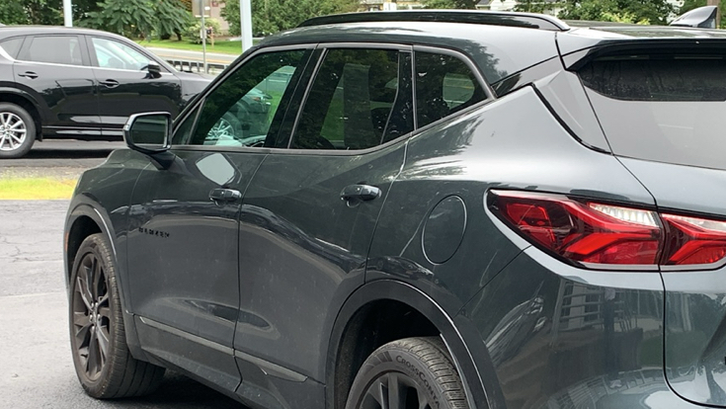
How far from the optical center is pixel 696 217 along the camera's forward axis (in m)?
3.19

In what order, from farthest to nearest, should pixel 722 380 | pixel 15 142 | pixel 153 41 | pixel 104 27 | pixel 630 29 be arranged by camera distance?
pixel 153 41
pixel 104 27
pixel 15 142
pixel 630 29
pixel 722 380

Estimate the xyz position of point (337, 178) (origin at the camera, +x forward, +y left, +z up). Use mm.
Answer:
(4289, 80, 83)

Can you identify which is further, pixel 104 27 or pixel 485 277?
pixel 104 27

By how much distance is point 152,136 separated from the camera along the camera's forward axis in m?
5.63

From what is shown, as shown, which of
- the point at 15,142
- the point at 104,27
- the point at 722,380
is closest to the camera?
the point at 722,380

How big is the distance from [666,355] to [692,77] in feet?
2.82

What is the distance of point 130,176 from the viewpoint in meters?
5.94

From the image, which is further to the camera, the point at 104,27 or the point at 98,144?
the point at 104,27

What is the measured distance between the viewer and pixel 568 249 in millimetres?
3278

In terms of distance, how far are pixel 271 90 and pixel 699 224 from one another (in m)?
2.26

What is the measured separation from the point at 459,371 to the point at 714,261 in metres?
0.78

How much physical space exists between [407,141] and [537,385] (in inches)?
40.2

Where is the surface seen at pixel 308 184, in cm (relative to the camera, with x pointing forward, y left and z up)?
(443, 18, 7)

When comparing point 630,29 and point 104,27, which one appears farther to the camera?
point 104,27

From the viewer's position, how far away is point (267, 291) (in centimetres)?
465

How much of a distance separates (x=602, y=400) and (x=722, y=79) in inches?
39.9

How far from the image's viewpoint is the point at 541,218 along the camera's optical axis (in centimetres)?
335

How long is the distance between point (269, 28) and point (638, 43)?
7289cm

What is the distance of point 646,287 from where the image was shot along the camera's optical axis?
10.4 ft

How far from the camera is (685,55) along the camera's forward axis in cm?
363

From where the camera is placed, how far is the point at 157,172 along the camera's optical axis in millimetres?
5658

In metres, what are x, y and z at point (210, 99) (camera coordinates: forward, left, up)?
(5.54, 0.62, 0.43)
